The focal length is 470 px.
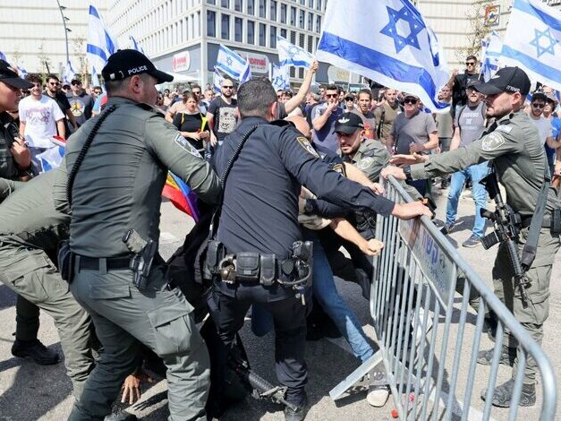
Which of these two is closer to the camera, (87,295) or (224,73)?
(87,295)

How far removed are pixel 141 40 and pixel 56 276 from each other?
77.1 meters

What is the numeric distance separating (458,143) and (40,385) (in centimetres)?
622

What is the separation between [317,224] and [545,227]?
1.53 m

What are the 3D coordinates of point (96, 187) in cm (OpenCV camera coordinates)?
(-85, -11, 219)

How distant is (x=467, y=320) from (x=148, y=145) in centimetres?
314

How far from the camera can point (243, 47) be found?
60770mm

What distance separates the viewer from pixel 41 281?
108 inches

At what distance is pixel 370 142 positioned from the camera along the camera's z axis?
3645mm

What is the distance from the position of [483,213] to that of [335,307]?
56.7 inches

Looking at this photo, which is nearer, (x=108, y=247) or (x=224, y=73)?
(x=108, y=247)

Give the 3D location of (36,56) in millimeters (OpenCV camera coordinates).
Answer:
(-36381, -22874, 70475)

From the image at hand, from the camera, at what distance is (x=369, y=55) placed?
3.60 meters

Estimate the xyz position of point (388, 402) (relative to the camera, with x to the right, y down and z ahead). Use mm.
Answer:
(699, 1238, 2991)

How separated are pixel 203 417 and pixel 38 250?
4.70 feet

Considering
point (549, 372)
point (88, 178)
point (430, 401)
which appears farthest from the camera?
point (430, 401)

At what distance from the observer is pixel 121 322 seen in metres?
2.25

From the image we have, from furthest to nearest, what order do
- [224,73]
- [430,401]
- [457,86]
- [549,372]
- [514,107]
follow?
[224,73] > [457,86] > [514,107] > [430,401] > [549,372]

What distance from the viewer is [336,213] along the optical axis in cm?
288

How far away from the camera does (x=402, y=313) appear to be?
252 cm

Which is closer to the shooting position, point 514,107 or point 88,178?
point 88,178

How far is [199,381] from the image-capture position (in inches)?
93.2

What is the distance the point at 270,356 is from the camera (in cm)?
351
